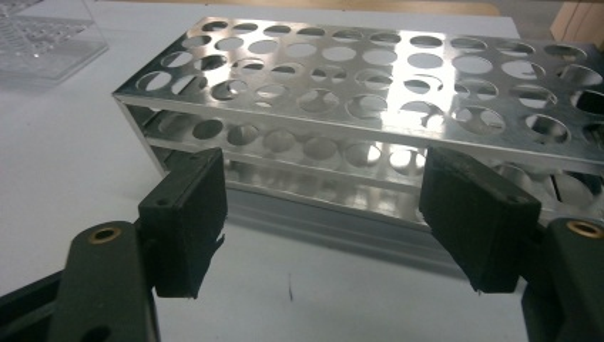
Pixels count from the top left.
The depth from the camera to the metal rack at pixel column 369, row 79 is 15.7 centimetres.
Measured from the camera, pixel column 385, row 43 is 18.8 centimetres away.
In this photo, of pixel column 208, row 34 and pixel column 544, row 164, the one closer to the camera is pixel column 544, row 164.
